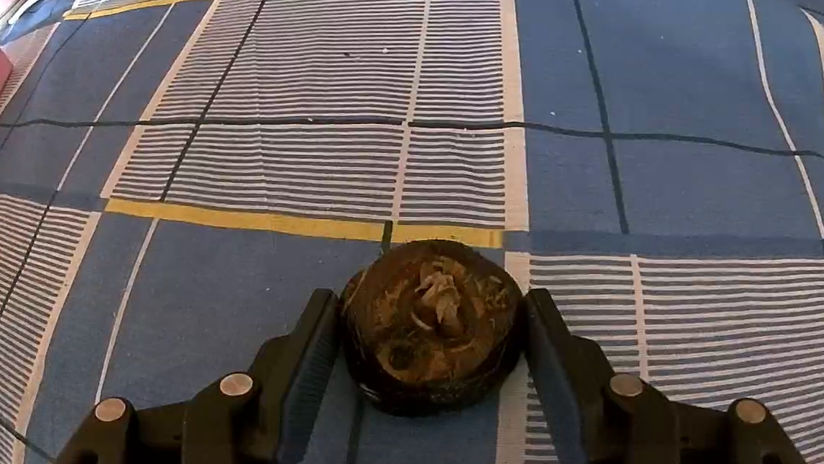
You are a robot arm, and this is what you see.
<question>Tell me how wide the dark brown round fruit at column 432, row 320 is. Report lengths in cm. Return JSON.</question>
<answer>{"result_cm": 4}</answer>
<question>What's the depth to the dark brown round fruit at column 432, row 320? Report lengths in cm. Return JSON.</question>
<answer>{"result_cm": 10}</answer>
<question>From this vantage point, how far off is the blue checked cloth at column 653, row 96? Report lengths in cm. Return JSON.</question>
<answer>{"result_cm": 17}</answer>
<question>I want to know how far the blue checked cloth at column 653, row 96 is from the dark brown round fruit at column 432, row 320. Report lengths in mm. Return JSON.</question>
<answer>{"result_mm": 136}</answer>
